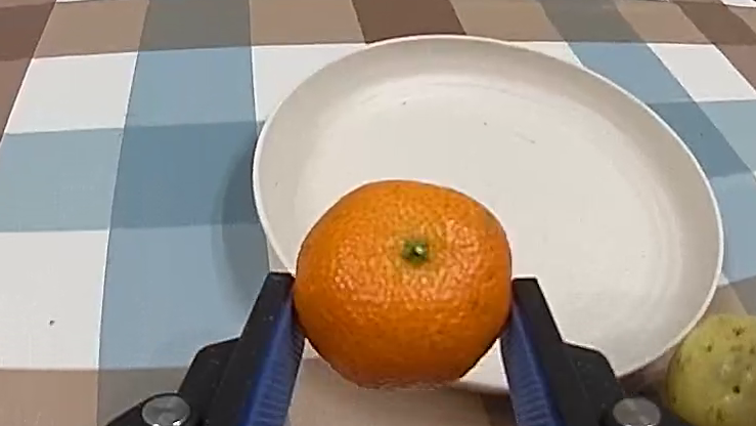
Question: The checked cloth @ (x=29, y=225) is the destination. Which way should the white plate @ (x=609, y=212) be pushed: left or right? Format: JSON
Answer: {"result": "left"}

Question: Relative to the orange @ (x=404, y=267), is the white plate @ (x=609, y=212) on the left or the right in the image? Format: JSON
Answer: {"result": "right"}

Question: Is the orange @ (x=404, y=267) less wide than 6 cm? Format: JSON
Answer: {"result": true}

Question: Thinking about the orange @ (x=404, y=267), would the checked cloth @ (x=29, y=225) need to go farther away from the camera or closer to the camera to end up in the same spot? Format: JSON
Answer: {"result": "closer"}

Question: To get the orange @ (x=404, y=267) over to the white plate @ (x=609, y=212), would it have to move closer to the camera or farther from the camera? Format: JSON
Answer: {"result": "farther"}

